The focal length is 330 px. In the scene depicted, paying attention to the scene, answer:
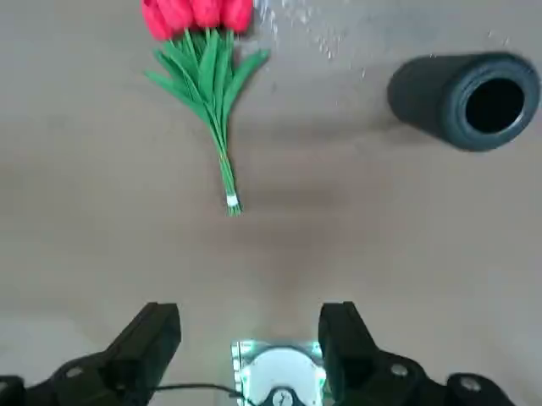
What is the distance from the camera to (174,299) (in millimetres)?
656

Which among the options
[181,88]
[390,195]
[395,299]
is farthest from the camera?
[395,299]

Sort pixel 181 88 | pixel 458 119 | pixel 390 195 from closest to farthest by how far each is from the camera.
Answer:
1. pixel 458 119
2. pixel 181 88
3. pixel 390 195

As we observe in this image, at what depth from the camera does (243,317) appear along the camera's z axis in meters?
0.668

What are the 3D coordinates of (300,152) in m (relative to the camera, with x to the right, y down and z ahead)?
(0.043, -0.086, 0.526)

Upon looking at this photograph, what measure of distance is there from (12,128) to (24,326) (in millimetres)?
438

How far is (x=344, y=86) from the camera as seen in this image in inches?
18.99

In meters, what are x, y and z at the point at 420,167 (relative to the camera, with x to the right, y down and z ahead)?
(0.237, -0.064, 0.527)

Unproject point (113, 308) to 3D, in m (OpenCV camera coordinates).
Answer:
(-0.329, 0.210, 0.670)

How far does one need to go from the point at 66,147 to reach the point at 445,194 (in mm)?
635

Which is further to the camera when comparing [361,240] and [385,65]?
[361,240]

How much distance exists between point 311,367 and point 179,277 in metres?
0.334

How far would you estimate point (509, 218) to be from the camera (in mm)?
558

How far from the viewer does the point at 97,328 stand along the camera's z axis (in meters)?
0.695

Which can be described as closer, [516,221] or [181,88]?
[181,88]

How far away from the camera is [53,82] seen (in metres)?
0.495

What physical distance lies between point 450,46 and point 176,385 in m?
0.851

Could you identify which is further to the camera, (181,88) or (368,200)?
(368,200)

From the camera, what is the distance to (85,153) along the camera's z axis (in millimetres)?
539

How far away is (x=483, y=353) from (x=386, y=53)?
2.096 ft

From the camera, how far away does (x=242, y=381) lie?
2.387 feet

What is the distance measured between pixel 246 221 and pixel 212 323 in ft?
0.824

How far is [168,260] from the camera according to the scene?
0.618 m
